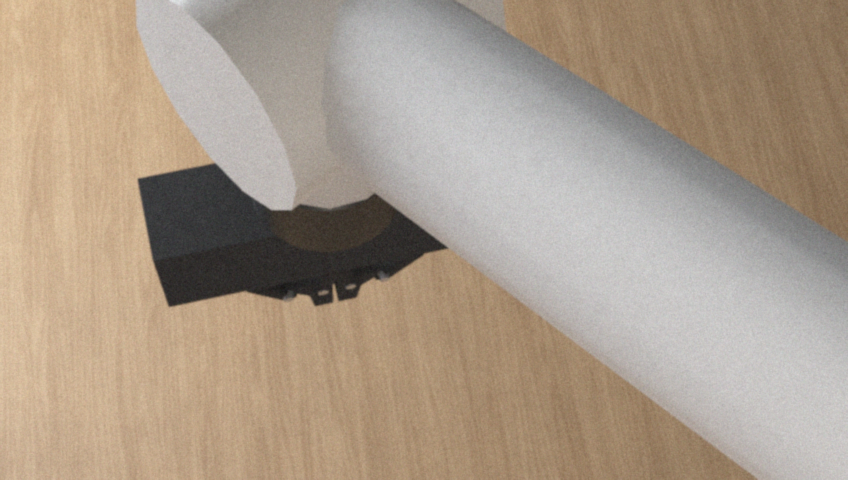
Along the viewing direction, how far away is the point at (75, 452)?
approx. 103.0 cm
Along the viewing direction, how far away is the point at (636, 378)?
approx. 37.5 cm
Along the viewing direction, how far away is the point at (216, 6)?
approx. 42.2 cm
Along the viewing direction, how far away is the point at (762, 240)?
approx. 35.5 cm
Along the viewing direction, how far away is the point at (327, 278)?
approx. 62.9 cm
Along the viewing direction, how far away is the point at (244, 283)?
approx. 60.3 cm
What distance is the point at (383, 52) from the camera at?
approx. 41.6 cm
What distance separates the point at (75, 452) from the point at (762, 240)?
approx. 76.2 cm
